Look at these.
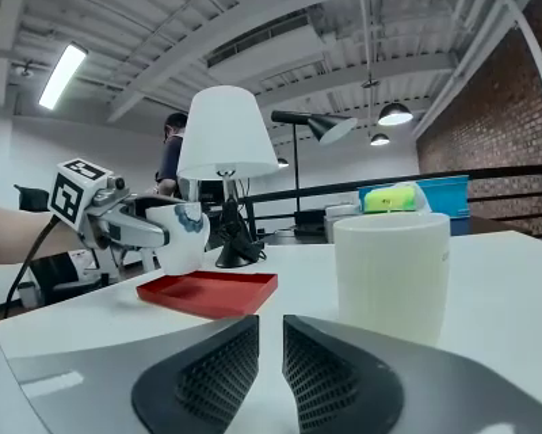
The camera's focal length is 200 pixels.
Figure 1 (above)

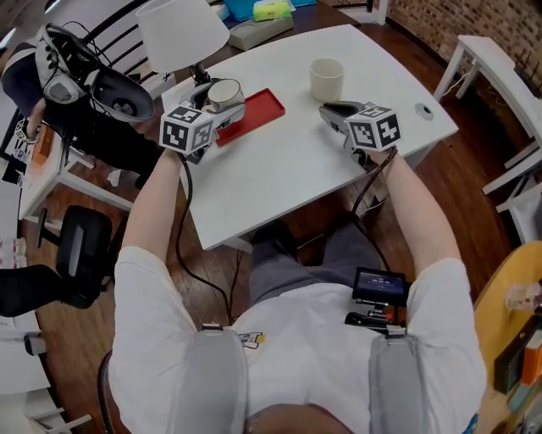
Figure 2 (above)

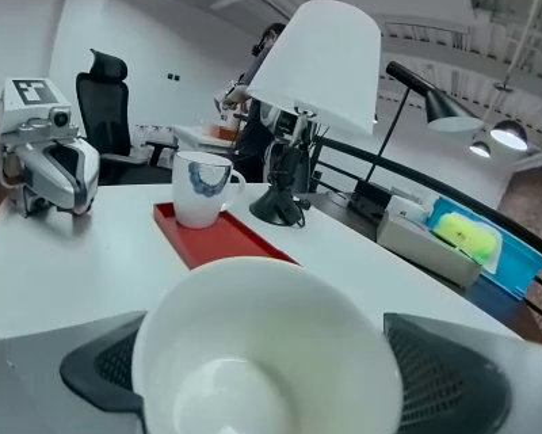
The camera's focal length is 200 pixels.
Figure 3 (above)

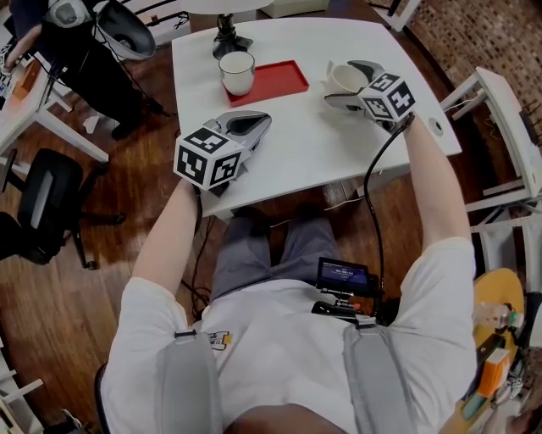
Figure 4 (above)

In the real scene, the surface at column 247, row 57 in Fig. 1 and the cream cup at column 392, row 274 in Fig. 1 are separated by 2.87 meters, point to point.
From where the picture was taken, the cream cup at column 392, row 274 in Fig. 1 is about 0.11 meters away.
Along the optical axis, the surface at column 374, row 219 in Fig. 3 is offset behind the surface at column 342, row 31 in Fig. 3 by 0.36 meters.
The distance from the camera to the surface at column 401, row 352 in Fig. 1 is 0.06 meters.
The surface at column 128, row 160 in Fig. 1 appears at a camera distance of 3.41 meters.
